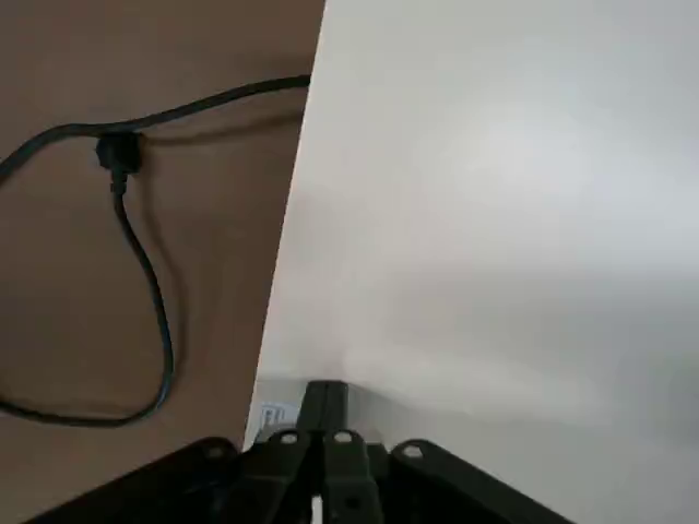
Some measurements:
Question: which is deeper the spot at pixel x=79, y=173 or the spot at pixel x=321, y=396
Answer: The spot at pixel x=79, y=173.

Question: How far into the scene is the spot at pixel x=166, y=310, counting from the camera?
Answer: Around 37.3 centimetres.

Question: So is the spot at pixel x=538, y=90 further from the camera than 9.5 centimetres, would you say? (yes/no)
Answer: Yes.

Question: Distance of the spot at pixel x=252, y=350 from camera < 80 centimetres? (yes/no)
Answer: Yes.

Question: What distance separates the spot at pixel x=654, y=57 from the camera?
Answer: Around 13.7 centimetres.

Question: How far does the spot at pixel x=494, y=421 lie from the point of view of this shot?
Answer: Around 16.0 centimetres.

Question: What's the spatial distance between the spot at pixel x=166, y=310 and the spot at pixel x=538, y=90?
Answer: Around 33.9 centimetres.

